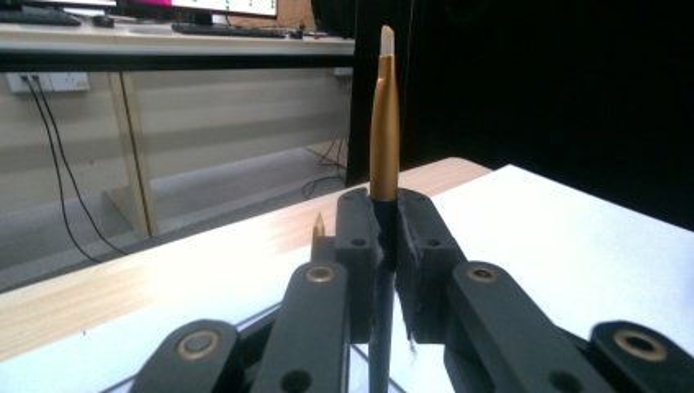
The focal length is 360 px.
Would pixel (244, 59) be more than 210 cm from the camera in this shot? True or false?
False.

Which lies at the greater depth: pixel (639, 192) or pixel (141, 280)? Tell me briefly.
Pixel (639, 192) lies farther out.

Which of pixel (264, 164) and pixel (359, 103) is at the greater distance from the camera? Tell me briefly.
I'd go with pixel (264, 164).

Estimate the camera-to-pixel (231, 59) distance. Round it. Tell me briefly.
Pixel (231, 59) sits about 93 cm away.

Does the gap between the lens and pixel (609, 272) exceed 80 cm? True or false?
False.

